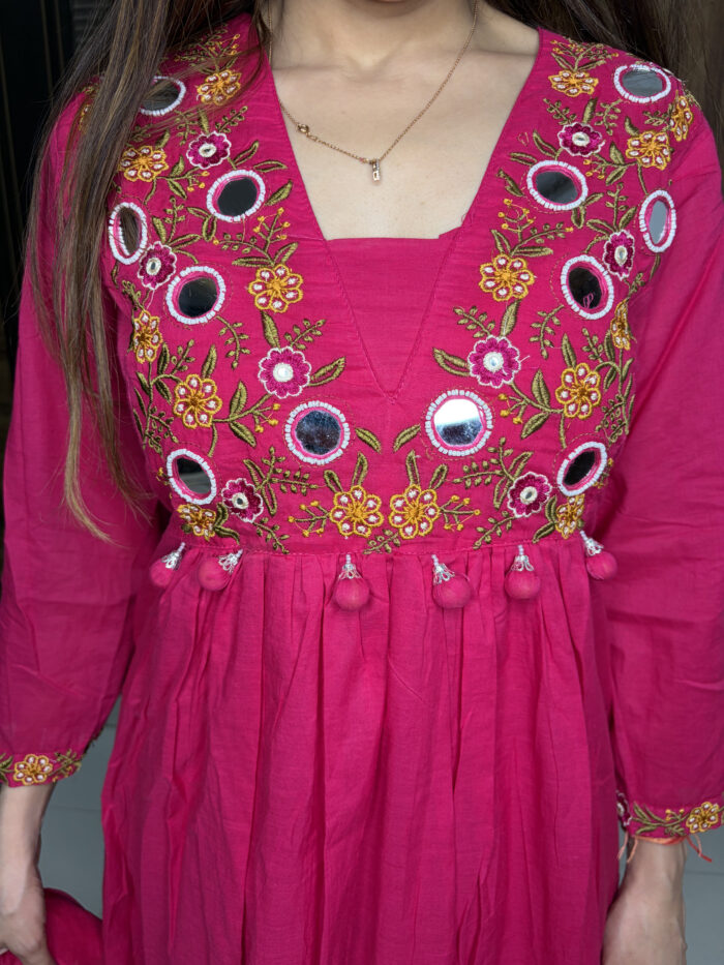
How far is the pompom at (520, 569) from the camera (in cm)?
43.2
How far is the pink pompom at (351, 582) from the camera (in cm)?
43.5
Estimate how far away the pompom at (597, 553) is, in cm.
46.9
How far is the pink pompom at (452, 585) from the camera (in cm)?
42.0
